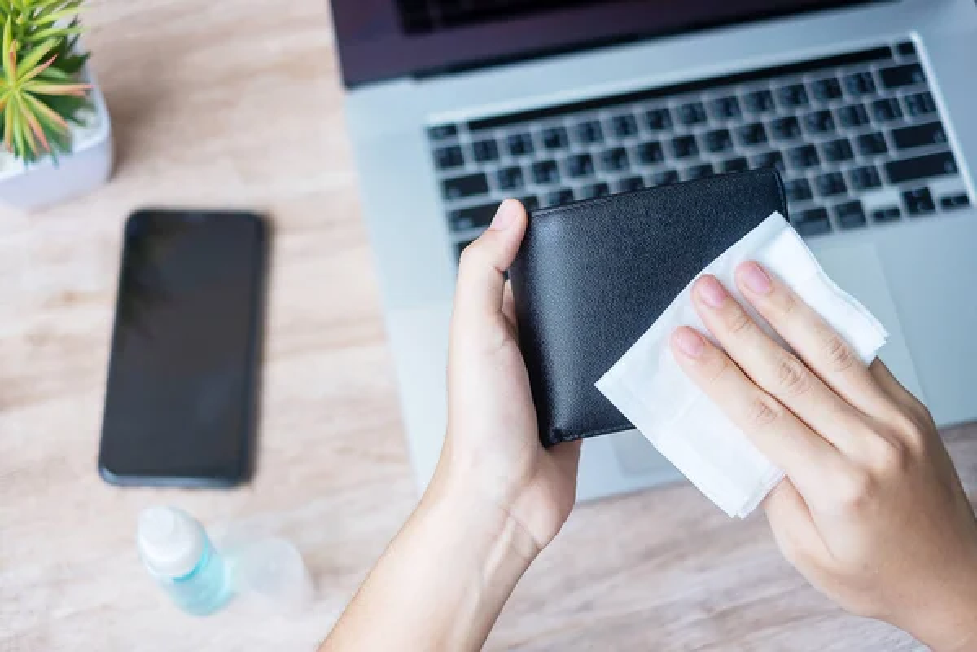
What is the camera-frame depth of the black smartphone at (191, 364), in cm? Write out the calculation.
Opposite edges: (191, 209), (174, 485)
Physical size across the line of sight ≈ 19.3 cm
Apparent size = √((191 − 174)² + (485 − 209)²) = 277 px
Focal length ≈ 910 px
Depth = focal length × physical size ÷ apparent size = 910 × 19.3 ÷ 277 = 63.4 cm
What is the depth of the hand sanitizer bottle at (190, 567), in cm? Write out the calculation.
Opposite edges: (149, 507), (213, 611)
Physical size across the line of sight ≈ 7.0 cm
Apparent size = √((213 − 149)² + (611 − 507)²) = 122 px
Depth = focal length × physical size ÷ apparent size = 910 × 7.0 ÷ 122 = 52.2 cm
